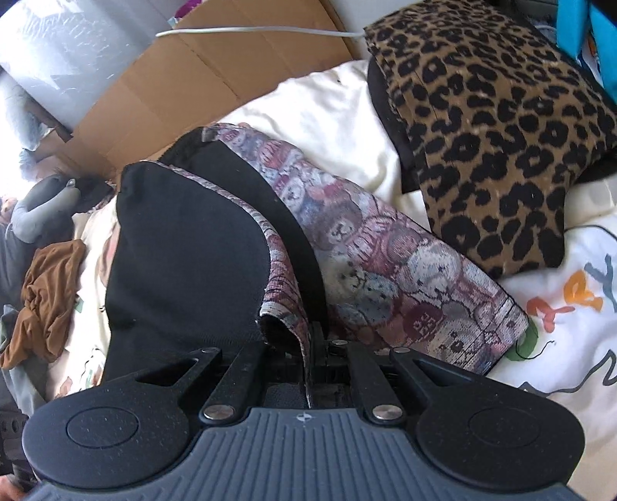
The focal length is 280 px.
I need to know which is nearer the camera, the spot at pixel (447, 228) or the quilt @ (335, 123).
The spot at pixel (447, 228).

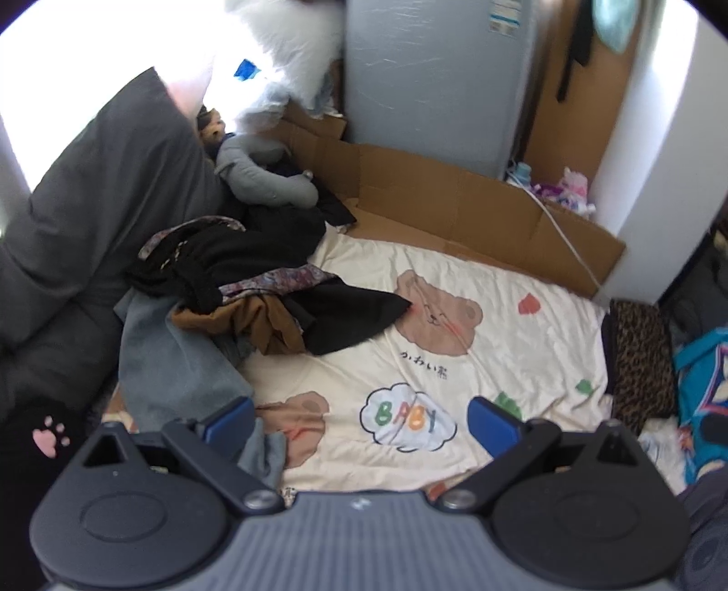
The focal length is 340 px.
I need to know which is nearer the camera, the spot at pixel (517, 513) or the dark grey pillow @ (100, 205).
The spot at pixel (517, 513).

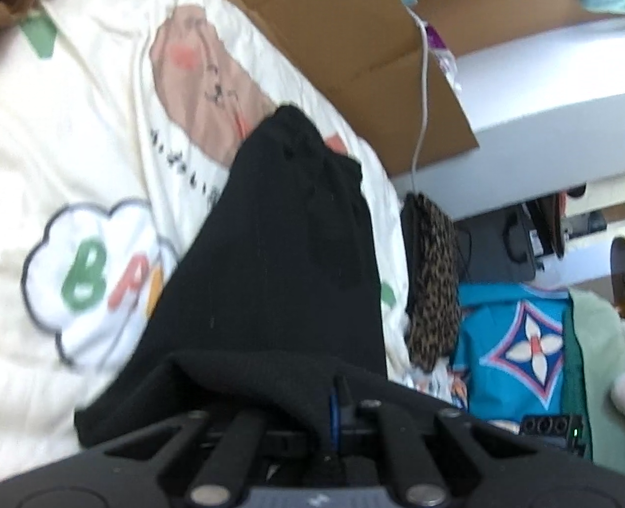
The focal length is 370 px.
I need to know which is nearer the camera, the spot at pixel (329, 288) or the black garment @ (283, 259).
The black garment @ (283, 259).

